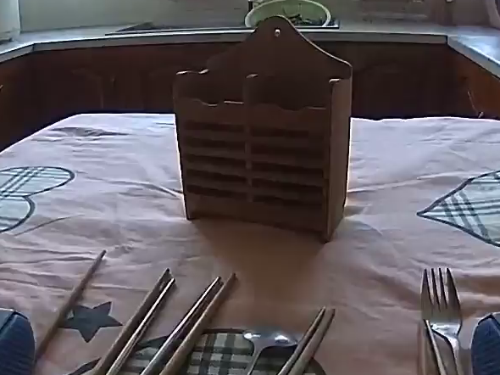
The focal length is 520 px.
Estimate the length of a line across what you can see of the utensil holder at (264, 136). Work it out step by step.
Actual span ≈ 19.7 cm
Opposite edges: (254, 223), (267, 12)
Span in the image = sqrt((267 - 254)^2 + (223 - 12)^2) = 211 px
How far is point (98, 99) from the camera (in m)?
1.824
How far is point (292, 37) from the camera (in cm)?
47.1
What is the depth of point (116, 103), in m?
1.820
